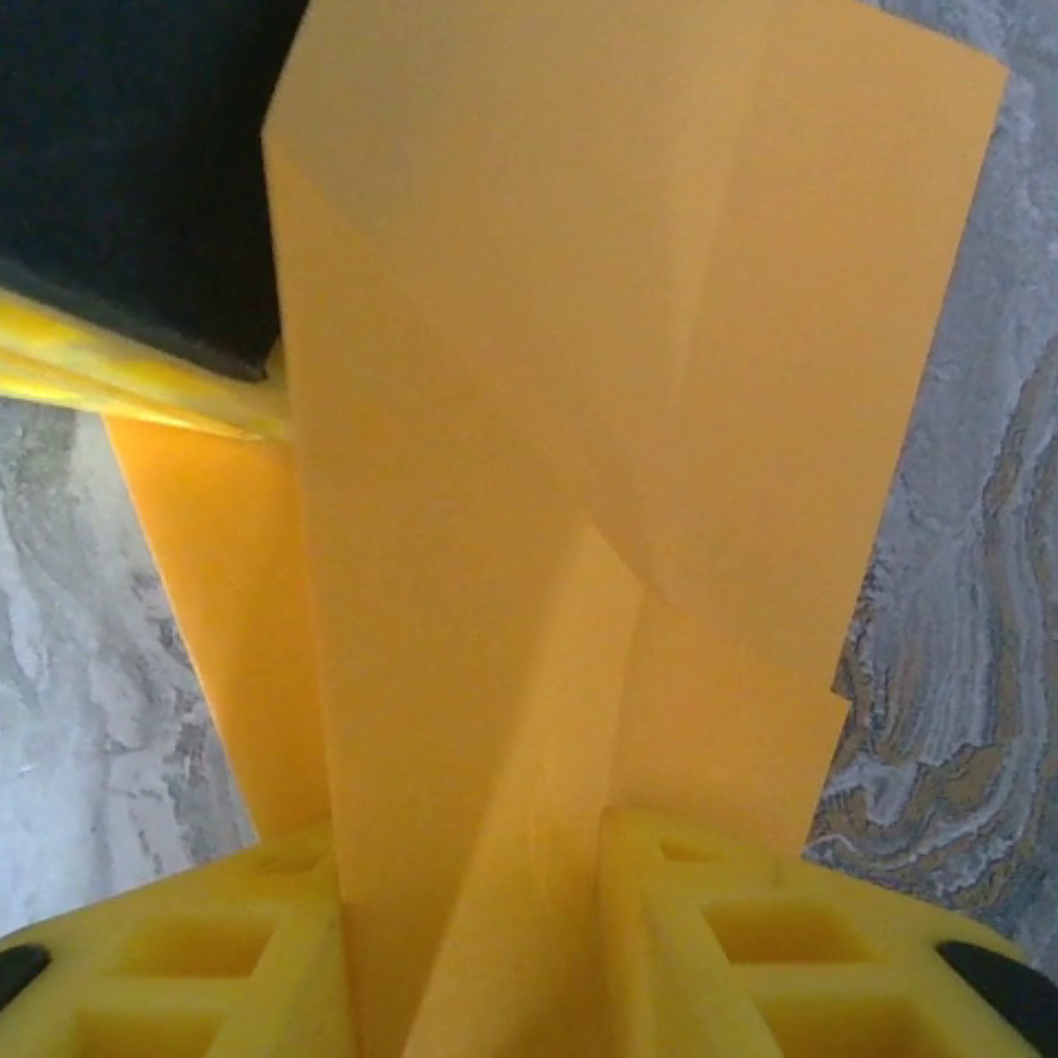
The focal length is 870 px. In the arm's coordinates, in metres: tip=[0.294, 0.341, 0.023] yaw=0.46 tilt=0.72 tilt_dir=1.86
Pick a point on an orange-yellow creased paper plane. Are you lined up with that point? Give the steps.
Orange-yellow creased paper plane: pixel (607, 448)
Spot straight below the gripper: (495, 855)
Gap right in the image ≈ 0.011 m
Gap up in the image ≈ 0.042 m
Image right, in the arm's axes = (cos(yaw), sin(yaw)) = (cos(0.46), sin(0.46)) = (0.896, 0.444)
Image up, in the arm's axes = (-sin(yaw), cos(yaw)) = (-0.444, 0.896)
Move = gap right × image right + gap up × image up = 0.011 × (0.896, 0.444) + 0.042 × (-0.444, 0.896) = (-0.009, 0.043) m
New position = tip + move = (0.294, 0.341) + (-0.009, 0.043) = (0.285, 0.384) m
Length of the move = √((-0.009)² + 0.043²) = 0.044 m
Lined up (within 0.02 m)? 0.044 ≥ 0.02, so no
